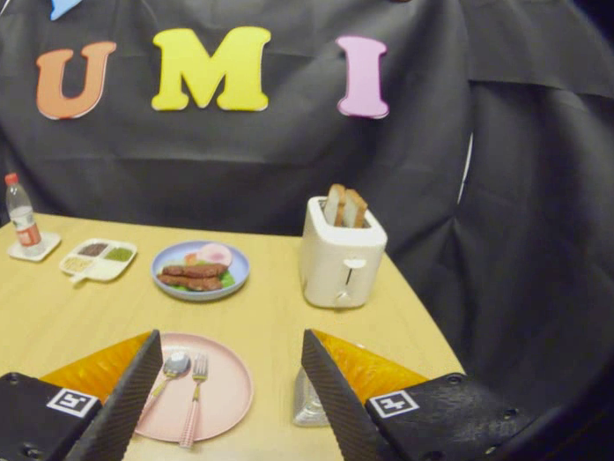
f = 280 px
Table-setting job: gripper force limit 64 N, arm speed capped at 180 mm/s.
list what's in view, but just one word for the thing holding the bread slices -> Toaster
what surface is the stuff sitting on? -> It's all on a light wood-coloured table.
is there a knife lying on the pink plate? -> No, just a spoon and fork.
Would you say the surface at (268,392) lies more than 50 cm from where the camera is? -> Nope.
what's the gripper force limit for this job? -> The gripper force limit is 64 N.
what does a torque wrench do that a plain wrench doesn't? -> It lets you tighten a fastener to a specific torque.
